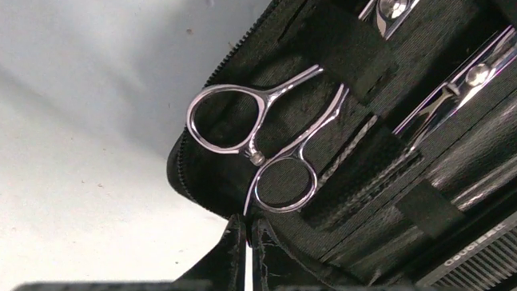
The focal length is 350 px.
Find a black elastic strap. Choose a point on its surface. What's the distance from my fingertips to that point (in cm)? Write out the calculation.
Where the fingertips would meet: pixel (252, 222), depth ~ 14.9 cm
Black elastic strap: pixel (423, 205), depth ~ 14.6 cm
Ahead = object depth - fingertip depth = 14.6 - 14.9 = -0.3 cm
Right of the fingertips ~ 7.3 cm
Down from the fingertips ~ -0.7 cm
Total distance = sqrt(ahead**2 + right**2 + down**2) = sqrt((-0.3)**2 + 7.3**2 + (-0.7)**2) = 7.3 cm
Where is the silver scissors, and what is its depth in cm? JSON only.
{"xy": [383, 1], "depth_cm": 10.8}
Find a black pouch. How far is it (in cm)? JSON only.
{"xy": [508, 150], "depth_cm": 13.1}
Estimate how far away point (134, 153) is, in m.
0.158
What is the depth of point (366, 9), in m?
0.108
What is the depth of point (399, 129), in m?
0.129
